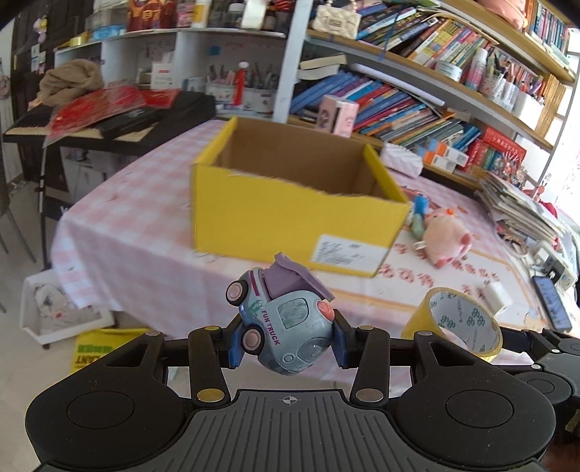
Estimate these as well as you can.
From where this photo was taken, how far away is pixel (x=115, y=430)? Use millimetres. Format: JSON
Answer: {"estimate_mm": 41}
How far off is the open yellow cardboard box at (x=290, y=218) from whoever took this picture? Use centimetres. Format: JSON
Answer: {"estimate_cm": 29.4}
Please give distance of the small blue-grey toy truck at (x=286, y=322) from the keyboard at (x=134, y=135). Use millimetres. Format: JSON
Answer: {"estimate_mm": 669}
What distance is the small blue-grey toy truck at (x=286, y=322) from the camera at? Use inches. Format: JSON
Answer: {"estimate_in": 4.5}
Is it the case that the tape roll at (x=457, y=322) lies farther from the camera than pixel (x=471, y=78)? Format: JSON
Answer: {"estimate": false}
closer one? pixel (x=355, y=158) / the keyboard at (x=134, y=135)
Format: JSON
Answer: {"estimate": "pixel (x=355, y=158)"}
